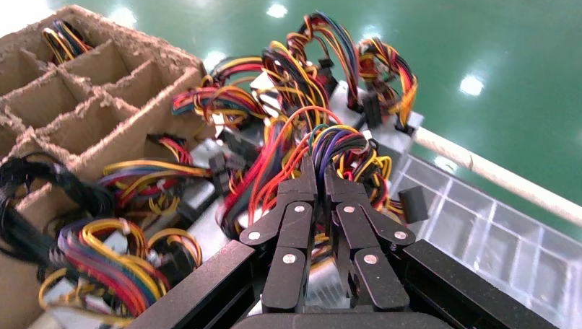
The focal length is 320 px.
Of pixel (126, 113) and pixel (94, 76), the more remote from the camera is pixel (94, 76).
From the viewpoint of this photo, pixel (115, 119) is 42.1 centimetres away.
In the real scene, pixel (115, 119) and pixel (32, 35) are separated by 20.4 centimetres, point to point.
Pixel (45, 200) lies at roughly 28.3 centimetres from the camera.
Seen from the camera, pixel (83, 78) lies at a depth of 43.3 centimetres.
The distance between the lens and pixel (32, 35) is 47.0 centimetres.
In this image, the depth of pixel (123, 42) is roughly 48.0 centimetres.
